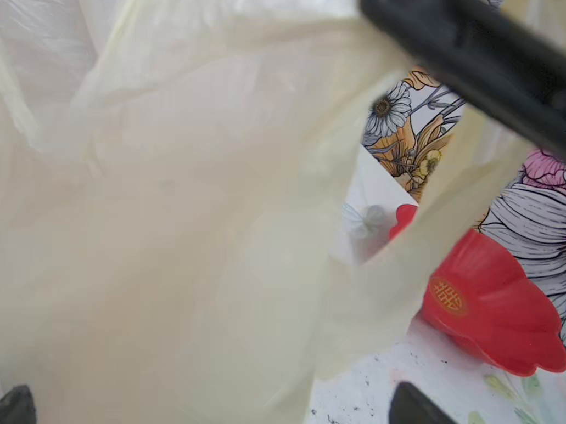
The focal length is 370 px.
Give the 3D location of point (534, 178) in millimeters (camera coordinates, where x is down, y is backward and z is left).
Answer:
(-53, -687, -397)

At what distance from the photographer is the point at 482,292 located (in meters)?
0.64

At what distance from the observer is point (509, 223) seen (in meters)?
0.72

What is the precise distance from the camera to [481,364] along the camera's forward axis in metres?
0.54

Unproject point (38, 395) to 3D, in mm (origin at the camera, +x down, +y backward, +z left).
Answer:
(74, -145, 105)

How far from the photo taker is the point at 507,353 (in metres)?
0.54

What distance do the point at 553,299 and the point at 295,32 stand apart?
30.43 inches

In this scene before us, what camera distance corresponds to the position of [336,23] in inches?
2.49

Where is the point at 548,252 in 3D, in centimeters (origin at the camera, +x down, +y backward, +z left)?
(5.8, -68.8, -41.4)

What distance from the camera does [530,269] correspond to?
71.0 centimetres

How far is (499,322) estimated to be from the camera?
1.979 feet

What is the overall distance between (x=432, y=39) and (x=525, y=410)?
58.6cm

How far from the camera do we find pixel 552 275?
690 millimetres

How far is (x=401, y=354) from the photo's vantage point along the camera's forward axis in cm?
48.5

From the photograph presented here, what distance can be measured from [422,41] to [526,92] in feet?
0.05
